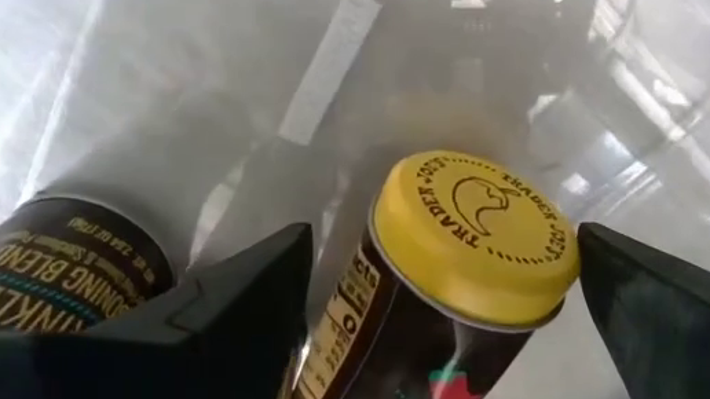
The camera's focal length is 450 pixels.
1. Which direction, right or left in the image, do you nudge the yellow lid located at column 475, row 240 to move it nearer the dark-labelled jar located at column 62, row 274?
Left.
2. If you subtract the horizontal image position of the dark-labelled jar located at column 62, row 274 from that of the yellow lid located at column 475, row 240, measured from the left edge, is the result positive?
Yes.
